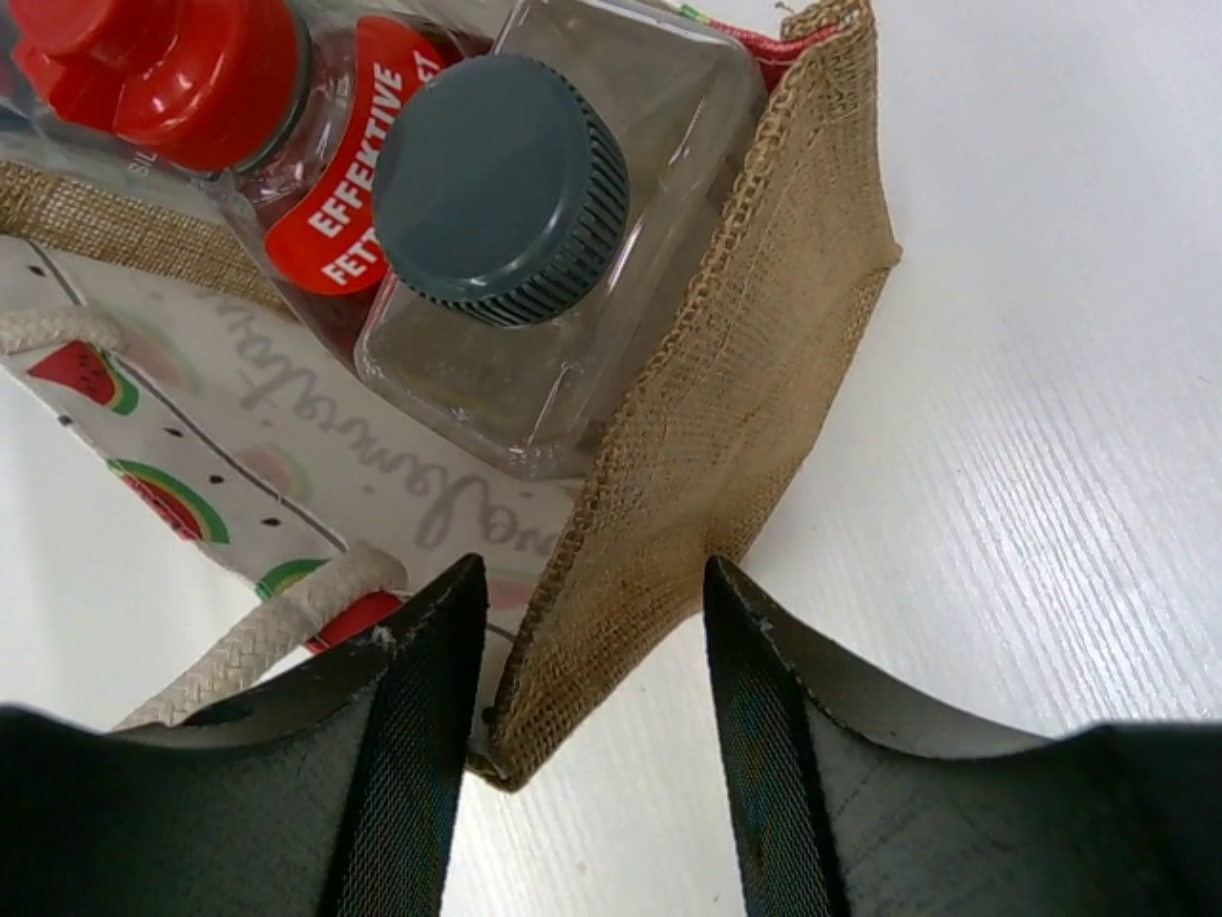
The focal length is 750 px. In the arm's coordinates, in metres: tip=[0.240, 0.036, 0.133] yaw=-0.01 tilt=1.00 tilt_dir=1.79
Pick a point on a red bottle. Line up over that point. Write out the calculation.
Red bottle: pixel (273, 96)
Spot straight below the gripper: (592, 566)
Error right in the picture: about -0.026 m
Error up in the picture: about 0.069 m
Picture right, in the arm's axes = (cos(yaw), sin(yaw)) = (cos(-0.01), sin(-0.01)) = (1.000, -0.010)
Picture up, in the arm's axes = (-sin(yaw), cos(yaw)) = (0.010, 1.000)
Move = error right * picture right + error up * picture up = -0.026 * (1.000, -0.010) + 0.069 * (0.010, 1.000) = (-0.025, 0.069) m
New position = tip + move = (0.240, 0.036) + (-0.025, 0.069) = (0.215, 0.105) m
Length of the move = sqrt((-0.025)^2 + 0.069^2) = 0.073 m
Lined up before moving (within 0.02 m)? 0.073 >= 0.02, so no
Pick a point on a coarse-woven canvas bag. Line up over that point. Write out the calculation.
Coarse-woven canvas bag: pixel (718, 421)
Spot straight below the gripper: (592, 566)
Error right in the picture: about 0.023 m
Error up in the picture: about 0.030 m
Picture right, in the arm's axes = (cos(yaw), sin(yaw)) = (cos(-0.01), sin(-0.01)) = (1.000, -0.010)
Picture up, in the arm's axes = (-sin(yaw), cos(yaw)) = (0.010, 1.000)
Move = error right * picture right + error up * picture up = 0.023 * (1.000, -0.010) + 0.030 * (0.010, 1.000) = (0.023, 0.030) m
New position = tip + move = (0.240, 0.036) + (0.023, 0.030) = (0.263, 0.066) m
Length of the move = sqrt(0.023^2 + 0.030^2) = 0.038 m
Lined up before moving (within 0.02 m)? 0.038 >= 0.02, so no
